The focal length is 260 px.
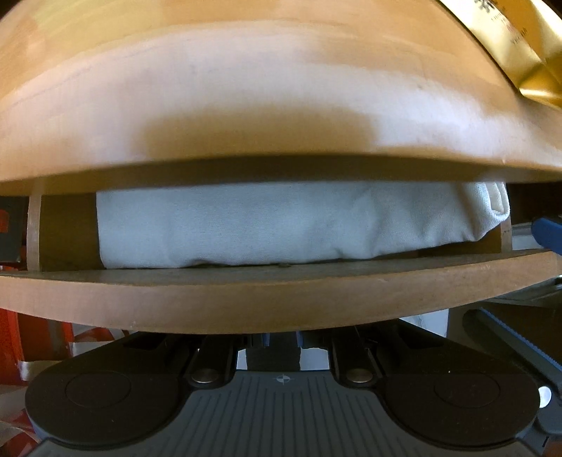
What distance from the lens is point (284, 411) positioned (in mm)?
49

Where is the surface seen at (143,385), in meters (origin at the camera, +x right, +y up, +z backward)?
(-0.035, -0.038, -0.051)

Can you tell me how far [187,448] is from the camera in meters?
0.036

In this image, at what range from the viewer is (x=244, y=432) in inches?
1.67

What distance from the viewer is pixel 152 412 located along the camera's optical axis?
0.144 ft

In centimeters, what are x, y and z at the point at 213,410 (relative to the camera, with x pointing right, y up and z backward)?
(-1.6, -3.9, -4.8)

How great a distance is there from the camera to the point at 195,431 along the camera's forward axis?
4.1cm

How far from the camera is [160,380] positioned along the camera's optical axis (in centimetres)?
5.4

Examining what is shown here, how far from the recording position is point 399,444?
36 millimetres

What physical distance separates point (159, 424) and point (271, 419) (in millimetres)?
25

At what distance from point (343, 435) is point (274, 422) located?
1.5cm

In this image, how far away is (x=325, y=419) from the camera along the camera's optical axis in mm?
45

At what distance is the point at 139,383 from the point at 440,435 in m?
0.071

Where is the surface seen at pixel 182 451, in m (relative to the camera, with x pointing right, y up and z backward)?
(-0.019, -0.041, -0.035)

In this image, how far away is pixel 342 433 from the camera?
0.041 meters
